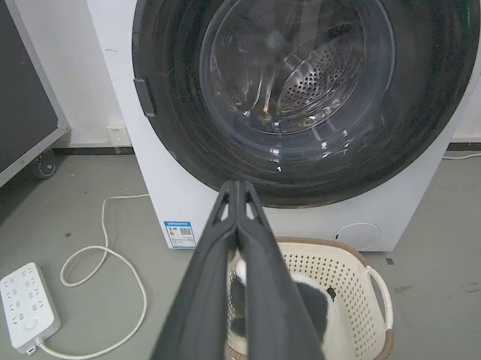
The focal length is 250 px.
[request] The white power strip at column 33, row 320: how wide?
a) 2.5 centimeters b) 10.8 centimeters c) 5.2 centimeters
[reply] b
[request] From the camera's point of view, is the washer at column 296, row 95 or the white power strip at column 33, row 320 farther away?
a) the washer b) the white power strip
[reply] b
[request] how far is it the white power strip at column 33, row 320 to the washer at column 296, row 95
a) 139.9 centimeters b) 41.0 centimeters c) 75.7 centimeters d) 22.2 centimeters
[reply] c
